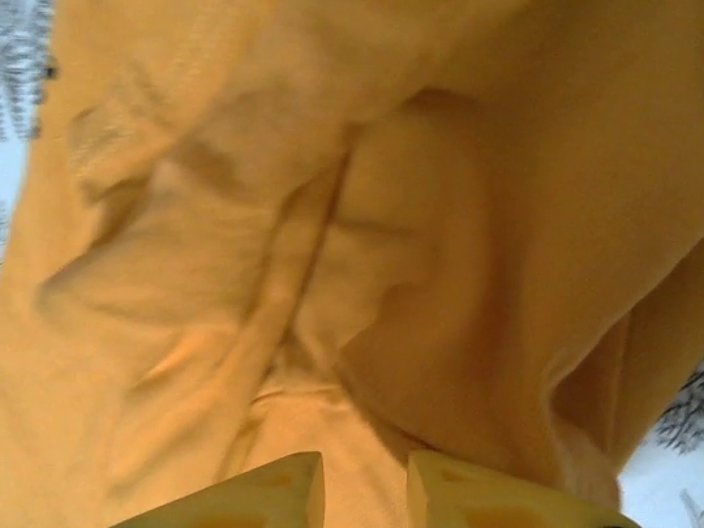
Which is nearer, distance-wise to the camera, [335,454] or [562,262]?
[562,262]

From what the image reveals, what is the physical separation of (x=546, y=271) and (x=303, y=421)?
0.240 feet

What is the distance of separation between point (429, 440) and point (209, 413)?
0.066 meters

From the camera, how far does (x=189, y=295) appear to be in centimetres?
12.8

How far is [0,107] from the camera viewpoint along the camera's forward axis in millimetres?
188

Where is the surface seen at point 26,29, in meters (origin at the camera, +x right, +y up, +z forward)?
(-0.112, 0.081, 0.178)

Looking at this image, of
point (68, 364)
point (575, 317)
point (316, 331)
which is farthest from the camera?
point (68, 364)

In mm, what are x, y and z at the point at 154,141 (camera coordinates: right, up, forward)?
(-54, 34, 141)

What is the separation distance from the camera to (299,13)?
0.108 metres

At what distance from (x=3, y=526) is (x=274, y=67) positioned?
0.216m

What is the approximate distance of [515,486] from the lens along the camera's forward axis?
0.073m

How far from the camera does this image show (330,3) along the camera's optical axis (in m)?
0.106

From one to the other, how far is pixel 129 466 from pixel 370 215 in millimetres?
104

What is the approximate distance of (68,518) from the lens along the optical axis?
0.182 metres

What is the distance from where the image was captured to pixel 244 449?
137mm

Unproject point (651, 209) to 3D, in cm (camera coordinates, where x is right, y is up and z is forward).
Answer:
(5.3, 1.0, 8.8)

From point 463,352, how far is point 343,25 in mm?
70

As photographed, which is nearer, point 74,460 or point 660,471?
point 660,471

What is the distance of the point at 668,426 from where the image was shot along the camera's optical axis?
9.9cm

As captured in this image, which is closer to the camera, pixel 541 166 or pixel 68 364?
pixel 541 166

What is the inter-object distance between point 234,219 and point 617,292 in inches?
3.25

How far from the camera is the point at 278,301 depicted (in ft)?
0.414

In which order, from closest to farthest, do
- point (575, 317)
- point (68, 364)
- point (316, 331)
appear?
point (575, 317) → point (316, 331) → point (68, 364)
